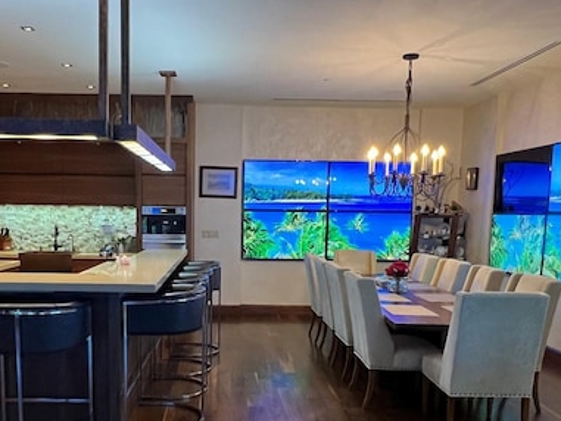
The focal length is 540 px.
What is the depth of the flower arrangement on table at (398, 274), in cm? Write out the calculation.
Edges: (397, 260), (397, 293)
Physical span ≈ 28.7 cm
Span in pixels = 293 − 260 = 33 px
Distance from the camera = focal length × physical span ÷ span in pixels = 540 × 28.7 ÷ 33 = 469.6 cm
